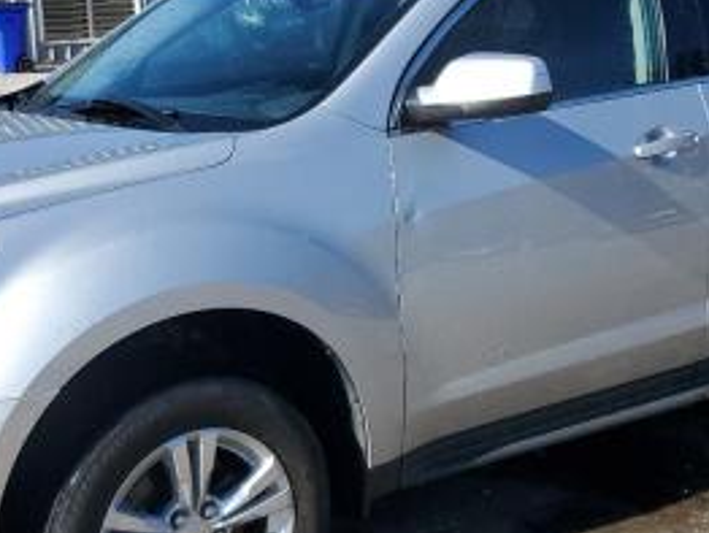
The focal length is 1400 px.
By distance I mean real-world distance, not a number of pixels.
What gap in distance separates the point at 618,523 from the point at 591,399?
0.55 metres

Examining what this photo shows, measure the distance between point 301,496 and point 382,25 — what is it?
126 centimetres

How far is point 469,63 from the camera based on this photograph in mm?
3483

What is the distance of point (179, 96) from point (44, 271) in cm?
106

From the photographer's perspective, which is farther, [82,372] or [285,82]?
[285,82]

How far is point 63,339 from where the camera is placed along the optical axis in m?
2.93

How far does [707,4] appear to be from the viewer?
14.3 ft

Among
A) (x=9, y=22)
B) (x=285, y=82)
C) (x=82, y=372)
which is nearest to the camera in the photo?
(x=82, y=372)

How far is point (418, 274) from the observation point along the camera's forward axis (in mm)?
3515

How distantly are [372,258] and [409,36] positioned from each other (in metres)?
0.64

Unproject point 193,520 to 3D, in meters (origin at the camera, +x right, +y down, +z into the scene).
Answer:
(-0.38, 0.59, 3.24)

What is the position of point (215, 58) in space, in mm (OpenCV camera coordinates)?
(-403, -601, 4061)

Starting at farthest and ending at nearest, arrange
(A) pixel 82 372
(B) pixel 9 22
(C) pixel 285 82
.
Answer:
(B) pixel 9 22 > (C) pixel 285 82 > (A) pixel 82 372

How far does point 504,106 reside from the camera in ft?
11.4

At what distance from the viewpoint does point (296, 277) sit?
3.27 metres

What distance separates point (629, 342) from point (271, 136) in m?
1.31

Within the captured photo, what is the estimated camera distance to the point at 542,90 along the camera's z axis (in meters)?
3.45

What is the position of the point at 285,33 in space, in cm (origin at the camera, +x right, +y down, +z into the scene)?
(-20, -66, 399)

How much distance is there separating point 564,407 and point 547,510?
0.64 m

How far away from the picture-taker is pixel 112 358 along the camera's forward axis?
3.10 metres

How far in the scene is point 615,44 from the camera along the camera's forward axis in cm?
412
